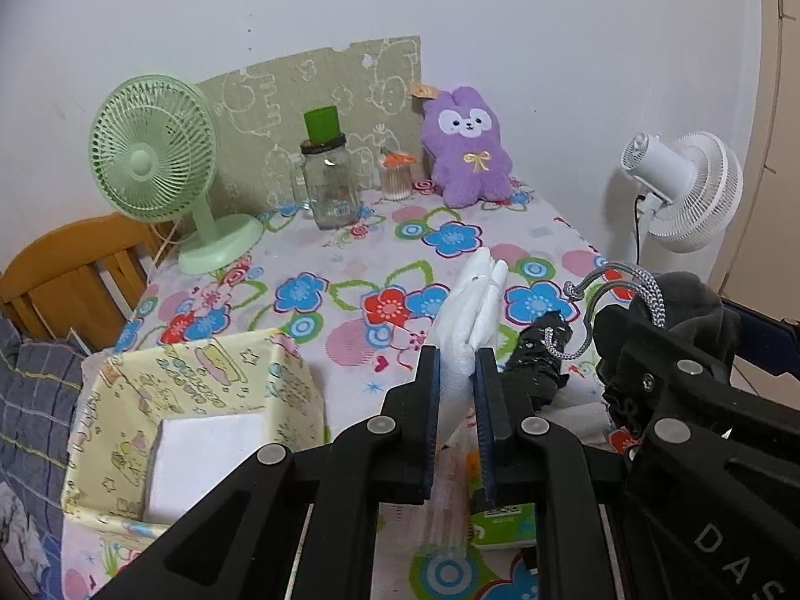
Suppose you trimmed away the right half of the picture. Would most of the cream cartoon-print fabric bin at column 258, row 370 remain?
Answer:
yes
Which way could the green desk fan slide in the image and risk hitting the purple plush rabbit, right or left?
Answer:
right
Suppose someone pokes the green desk fan so it slides left in the picture; does it go away from the centre or toward the centre of the frame?
Answer:
away from the centre
Suppose a robot drags the cream cartoon-print fabric bin at column 258, row 370 a little to the right. Relative to the image, is that away from the centre or toward the centre?
Answer:
toward the centre
